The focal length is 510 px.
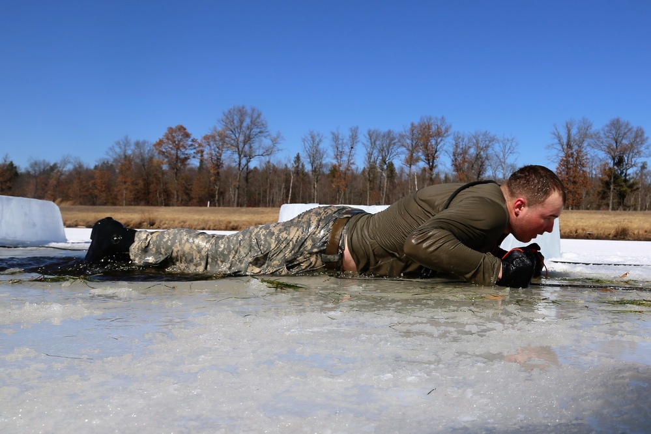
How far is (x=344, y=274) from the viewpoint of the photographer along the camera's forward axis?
3971 millimetres

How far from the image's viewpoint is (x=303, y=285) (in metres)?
3.49

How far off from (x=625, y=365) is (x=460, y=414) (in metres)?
0.72

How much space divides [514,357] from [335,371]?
2.02 ft

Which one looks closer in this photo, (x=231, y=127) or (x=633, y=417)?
(x=633, y=417)

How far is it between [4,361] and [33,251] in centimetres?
542

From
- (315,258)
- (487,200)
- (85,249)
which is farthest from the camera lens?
(85,249)

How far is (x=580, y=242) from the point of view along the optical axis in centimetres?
1018

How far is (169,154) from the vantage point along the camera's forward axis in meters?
64.6

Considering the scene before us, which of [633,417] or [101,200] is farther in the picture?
[101,200]

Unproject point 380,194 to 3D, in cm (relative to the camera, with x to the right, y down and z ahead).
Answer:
(774, -314, 7119)

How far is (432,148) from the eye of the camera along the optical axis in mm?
56469

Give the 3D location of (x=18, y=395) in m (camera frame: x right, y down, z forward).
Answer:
(-0.77, 0.45, 1.28)

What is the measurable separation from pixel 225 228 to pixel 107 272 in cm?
1842

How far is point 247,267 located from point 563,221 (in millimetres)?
22422

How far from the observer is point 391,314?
2.44 meters

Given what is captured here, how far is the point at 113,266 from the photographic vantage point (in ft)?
14.1

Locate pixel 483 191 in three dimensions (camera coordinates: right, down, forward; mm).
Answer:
(1053, -168, 3402)

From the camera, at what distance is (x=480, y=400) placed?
128cm

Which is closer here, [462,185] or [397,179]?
[462,185]

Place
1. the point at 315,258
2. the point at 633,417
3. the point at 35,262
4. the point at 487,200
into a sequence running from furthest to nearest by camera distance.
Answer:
the point at 35,262
the point at 315,258
the point at 487,200
the point at 633,417

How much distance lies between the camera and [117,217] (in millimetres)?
25422

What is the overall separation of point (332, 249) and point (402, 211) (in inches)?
25.4
